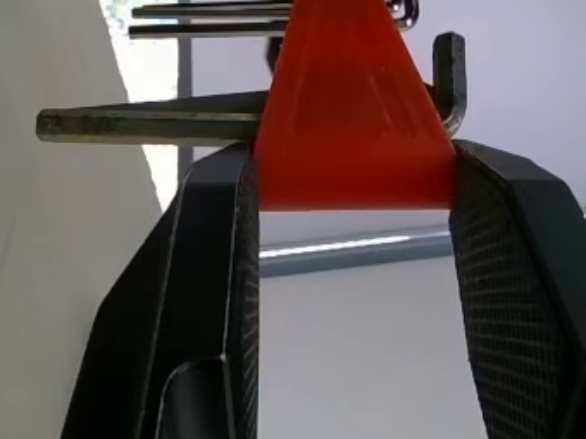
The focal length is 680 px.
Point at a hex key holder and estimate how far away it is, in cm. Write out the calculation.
Location: (355, 102)
Opposite edges: (269, 96), (431, 96)
Span in pixels = 431 - 269 = 162 px
Physical span: about 2.5 cm
Depth = focal length * physical span / span in pixels = 680 * 2.5 / 162 = 10.5 cm
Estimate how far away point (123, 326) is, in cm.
6.5
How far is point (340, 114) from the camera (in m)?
0.103
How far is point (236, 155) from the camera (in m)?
0.093
